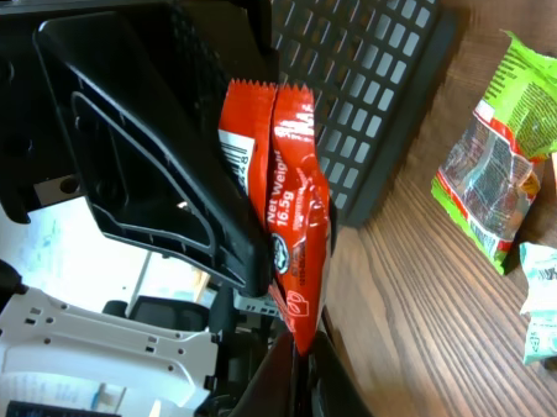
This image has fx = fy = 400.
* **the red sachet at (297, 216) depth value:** 0.08 meters
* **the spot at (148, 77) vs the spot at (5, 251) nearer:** the spot at (148, 77)
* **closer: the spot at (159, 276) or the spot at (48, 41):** the spot at (48, 41)
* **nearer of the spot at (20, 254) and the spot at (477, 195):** the spot at (477, 195)
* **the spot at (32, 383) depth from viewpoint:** 2.66 meters
